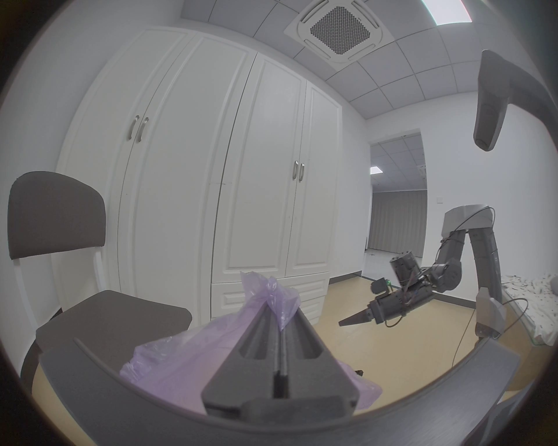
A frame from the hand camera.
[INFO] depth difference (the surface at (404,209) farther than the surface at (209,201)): 4.20 metres.
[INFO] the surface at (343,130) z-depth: 1.91 metres.
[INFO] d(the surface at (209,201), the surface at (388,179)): 6.14 metres.
